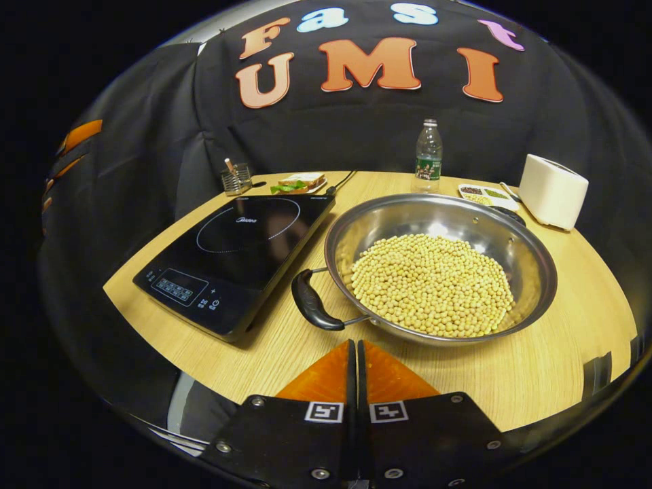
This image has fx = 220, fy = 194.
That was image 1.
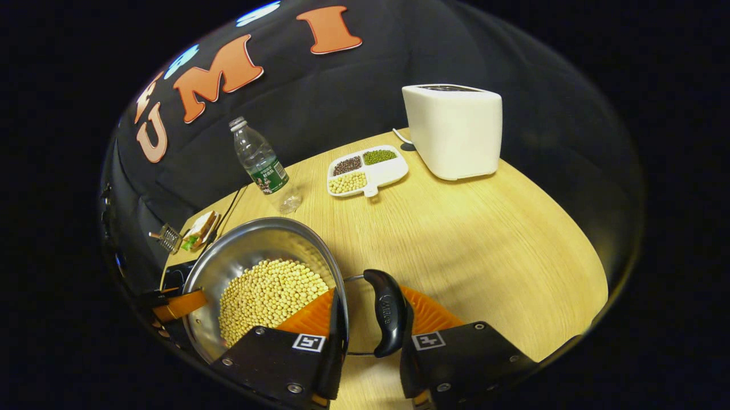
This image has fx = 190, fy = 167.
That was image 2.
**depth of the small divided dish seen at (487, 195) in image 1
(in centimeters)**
Maybe 43.6 centimetres.

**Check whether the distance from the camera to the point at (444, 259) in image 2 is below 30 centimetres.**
Yes

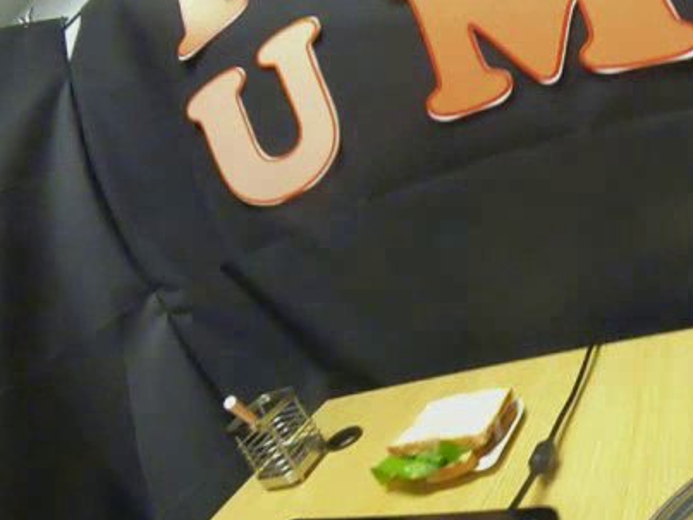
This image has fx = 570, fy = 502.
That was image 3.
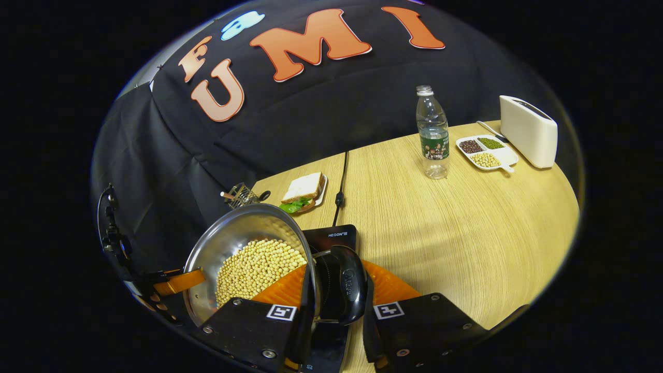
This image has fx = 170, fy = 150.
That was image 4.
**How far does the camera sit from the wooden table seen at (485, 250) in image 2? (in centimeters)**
17.9 centimetres.

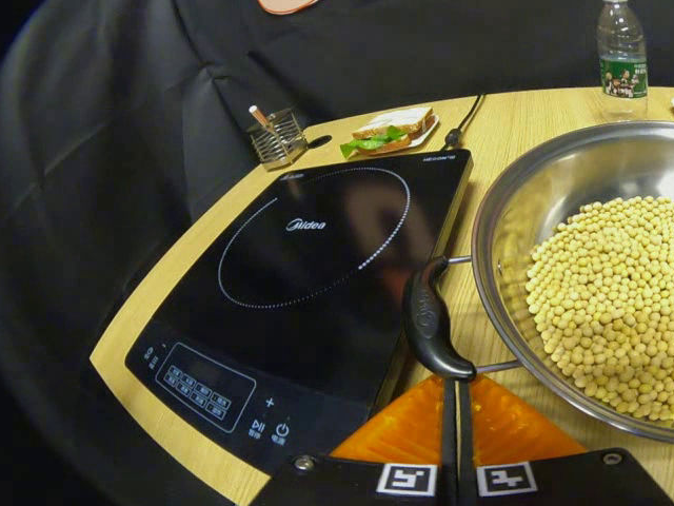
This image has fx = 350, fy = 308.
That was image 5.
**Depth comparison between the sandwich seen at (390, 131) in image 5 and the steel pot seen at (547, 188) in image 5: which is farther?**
The sandwich is deeper.

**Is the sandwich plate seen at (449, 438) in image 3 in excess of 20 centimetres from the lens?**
Yes

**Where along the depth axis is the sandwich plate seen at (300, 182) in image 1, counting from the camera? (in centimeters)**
Its depth is about 55.6 centimetres.

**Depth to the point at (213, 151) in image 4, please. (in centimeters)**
About 68.9 centimetres from the camera.

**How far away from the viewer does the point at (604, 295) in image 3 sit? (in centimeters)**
Somewhere near 66.0 centimetres.

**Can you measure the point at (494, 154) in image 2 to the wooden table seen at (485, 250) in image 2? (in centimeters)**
It comes to 16.9 centimetres.

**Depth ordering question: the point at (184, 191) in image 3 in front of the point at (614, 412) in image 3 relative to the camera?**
No

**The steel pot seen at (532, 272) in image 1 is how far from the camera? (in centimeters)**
Somewhere near 16.7 centimetres.

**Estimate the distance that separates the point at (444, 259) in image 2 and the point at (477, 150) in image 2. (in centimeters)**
The distance is about 18.2 centimetres.

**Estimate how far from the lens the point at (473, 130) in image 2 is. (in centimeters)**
I'd estimate 19.4 centimetres.

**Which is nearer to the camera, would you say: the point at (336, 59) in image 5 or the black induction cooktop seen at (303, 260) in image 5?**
The nearer one is the black induction cooktop seen at (303, 260) in image 5.

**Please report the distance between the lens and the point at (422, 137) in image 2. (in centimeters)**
Close to 28.1 centimetres.

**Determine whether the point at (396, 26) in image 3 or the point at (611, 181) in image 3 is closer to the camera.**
The point at (611, 181) in image 3 sits closer.

